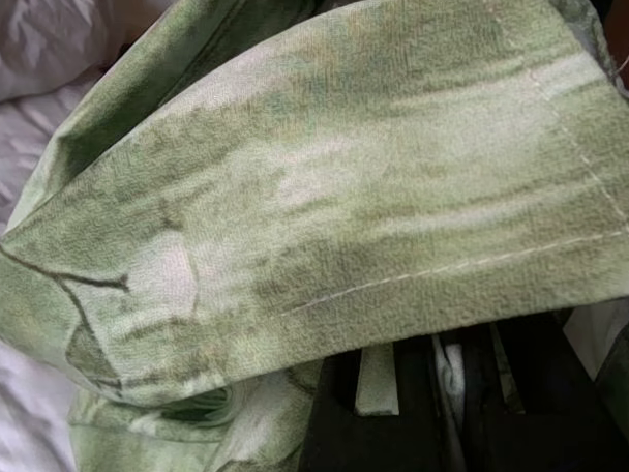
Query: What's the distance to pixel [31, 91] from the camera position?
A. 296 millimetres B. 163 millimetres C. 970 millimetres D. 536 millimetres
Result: C
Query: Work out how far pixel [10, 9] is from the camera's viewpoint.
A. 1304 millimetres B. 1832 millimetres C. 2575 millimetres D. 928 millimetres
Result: D
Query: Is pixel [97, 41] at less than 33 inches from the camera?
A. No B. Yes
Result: A
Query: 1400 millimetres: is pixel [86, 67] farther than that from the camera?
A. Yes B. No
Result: B
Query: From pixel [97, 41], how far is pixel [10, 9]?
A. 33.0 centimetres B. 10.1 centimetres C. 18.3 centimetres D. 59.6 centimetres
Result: C
